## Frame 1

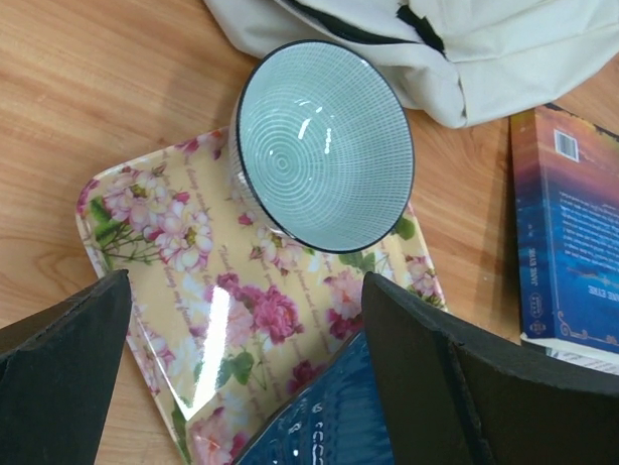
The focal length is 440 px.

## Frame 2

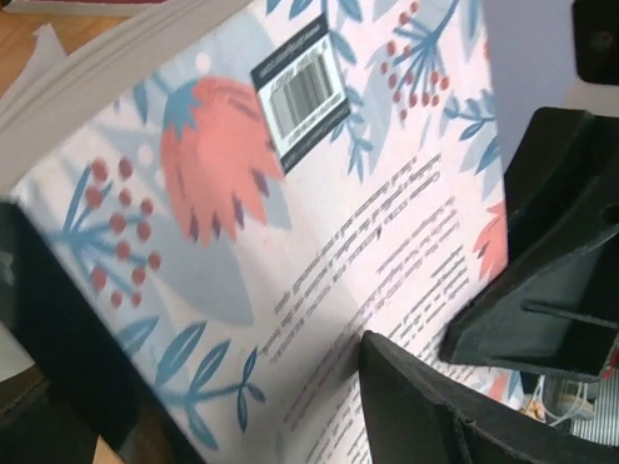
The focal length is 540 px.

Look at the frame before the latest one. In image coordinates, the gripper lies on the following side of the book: left.
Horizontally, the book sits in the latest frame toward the left.
